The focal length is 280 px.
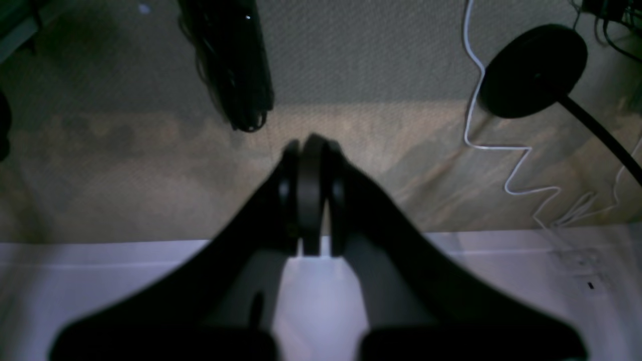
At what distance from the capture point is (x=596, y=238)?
587 millimetres

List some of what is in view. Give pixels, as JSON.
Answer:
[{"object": "white cord", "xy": [501, 148]}]

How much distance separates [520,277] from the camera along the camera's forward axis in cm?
54.3

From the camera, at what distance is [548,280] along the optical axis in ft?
1.775

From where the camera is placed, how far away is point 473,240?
0.571 m
